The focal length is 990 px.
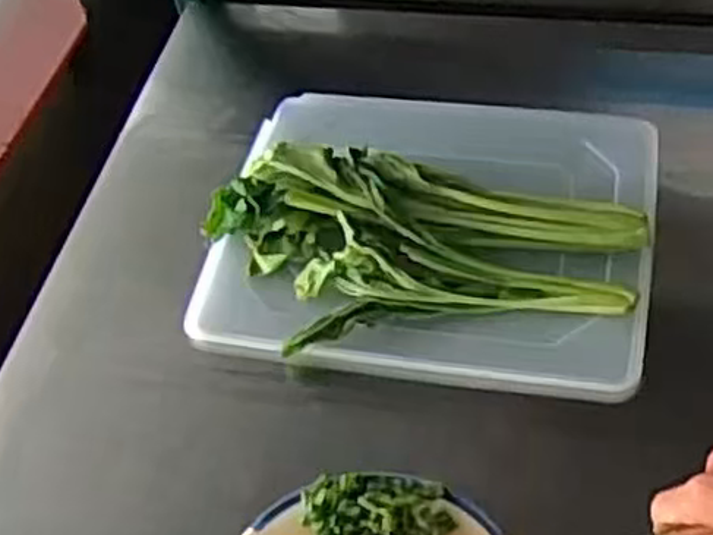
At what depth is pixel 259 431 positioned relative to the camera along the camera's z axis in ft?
2.461

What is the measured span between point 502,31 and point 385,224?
13.95 inches

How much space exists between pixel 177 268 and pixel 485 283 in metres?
0.276

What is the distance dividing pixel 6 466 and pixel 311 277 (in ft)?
0.864

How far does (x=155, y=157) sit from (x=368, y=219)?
9.58 inches

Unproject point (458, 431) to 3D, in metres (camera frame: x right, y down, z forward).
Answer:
(0.077, 0.122, 0.738)

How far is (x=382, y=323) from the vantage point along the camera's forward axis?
0.769 metres

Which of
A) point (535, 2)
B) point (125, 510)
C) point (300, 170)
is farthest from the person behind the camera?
point (535, 2)

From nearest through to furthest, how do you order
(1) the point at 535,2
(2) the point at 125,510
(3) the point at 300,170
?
(2) the point at 125,510, (3) the point at 300,170, (1) the point at 535,2

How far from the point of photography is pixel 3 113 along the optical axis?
1.090 metres

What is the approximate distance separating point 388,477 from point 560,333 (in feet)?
0.561

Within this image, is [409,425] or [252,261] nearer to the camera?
[409,425]

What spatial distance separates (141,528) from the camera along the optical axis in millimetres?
717

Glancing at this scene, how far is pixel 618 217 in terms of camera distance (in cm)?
76.8

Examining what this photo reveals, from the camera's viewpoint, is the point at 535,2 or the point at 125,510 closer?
the point at 125,510

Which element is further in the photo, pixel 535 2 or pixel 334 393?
pixel 535 2

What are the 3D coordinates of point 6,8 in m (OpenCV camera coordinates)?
(-0.404, -0.301, 1.176)

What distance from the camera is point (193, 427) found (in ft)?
2.497

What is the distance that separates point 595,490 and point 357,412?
0.184m

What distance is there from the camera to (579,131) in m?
0.863

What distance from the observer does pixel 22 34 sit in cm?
116.0

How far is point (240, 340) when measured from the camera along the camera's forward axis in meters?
0.795

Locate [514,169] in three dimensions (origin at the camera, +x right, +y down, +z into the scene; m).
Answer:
(0.138, -0.085, 0.853)
